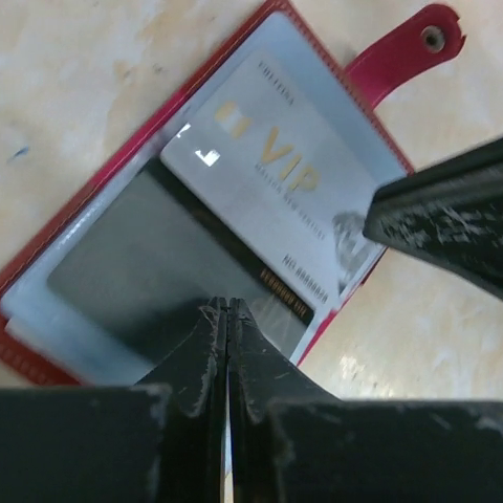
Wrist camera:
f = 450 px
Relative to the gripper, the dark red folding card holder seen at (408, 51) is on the right.
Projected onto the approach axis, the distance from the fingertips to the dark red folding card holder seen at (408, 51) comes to 3.3 inches.
